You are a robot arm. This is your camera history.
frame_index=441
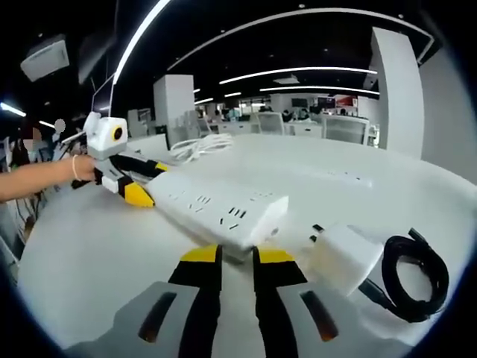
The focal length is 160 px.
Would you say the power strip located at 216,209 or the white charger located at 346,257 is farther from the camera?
power strip
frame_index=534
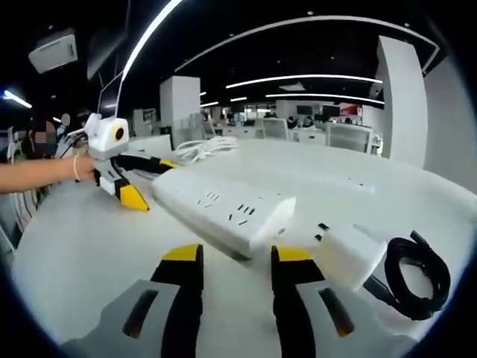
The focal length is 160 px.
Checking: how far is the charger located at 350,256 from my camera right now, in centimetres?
7.4
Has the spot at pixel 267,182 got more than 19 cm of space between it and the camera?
Yep.
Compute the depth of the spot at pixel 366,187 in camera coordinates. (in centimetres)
24.9
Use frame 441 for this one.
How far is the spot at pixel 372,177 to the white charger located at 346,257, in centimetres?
30.3
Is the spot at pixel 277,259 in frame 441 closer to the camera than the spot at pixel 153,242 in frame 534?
Yep.
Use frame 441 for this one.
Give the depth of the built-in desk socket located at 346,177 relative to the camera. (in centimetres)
27.2
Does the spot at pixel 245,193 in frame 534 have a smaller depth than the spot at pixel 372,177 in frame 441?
Yep.
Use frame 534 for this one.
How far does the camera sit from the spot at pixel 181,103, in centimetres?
419.9
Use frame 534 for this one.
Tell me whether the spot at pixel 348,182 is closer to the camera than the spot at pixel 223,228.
Nope.
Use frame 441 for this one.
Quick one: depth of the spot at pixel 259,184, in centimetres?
27.4
